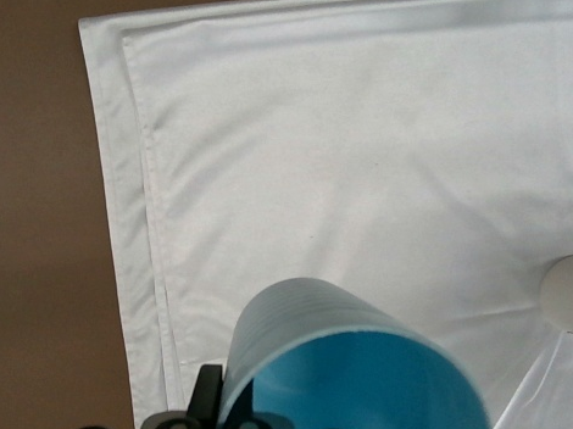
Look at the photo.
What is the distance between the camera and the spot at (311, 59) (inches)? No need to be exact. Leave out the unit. 19
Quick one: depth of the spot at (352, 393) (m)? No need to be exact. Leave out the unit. 0.20
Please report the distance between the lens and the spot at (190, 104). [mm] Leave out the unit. 479
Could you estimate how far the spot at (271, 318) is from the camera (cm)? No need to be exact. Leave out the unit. 16
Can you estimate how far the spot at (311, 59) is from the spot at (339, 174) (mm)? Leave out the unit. 121
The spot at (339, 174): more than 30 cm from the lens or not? yes
